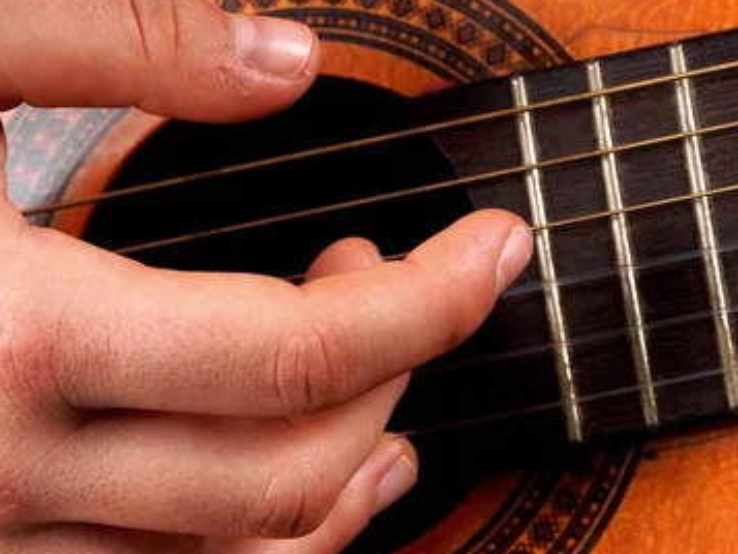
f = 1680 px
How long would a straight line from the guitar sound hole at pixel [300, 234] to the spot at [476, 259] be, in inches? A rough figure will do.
2 inches
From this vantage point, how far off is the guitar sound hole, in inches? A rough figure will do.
11 inches
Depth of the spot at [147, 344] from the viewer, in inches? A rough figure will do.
8 inches
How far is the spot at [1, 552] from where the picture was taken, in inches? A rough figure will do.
9 inches
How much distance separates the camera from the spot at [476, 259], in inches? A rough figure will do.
9 inches
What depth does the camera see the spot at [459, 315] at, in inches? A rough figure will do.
9 inches
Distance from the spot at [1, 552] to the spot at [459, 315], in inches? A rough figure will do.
3 inches
